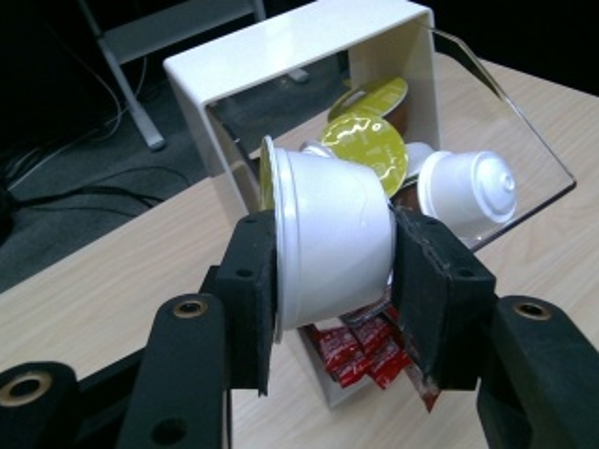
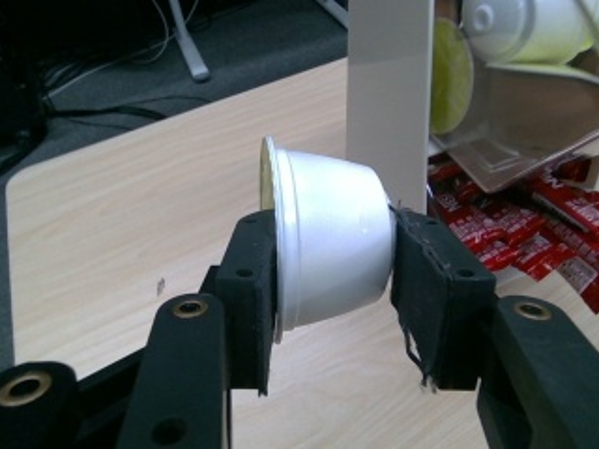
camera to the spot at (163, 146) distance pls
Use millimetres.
437
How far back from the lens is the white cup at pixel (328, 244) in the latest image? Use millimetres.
93
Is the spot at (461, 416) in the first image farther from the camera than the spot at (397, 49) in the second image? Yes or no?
yes
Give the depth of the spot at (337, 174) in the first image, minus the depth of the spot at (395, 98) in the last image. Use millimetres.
-116
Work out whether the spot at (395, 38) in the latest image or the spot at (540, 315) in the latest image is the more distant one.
spot at (395, 38) in the latest image
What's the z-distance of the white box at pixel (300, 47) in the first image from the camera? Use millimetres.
209
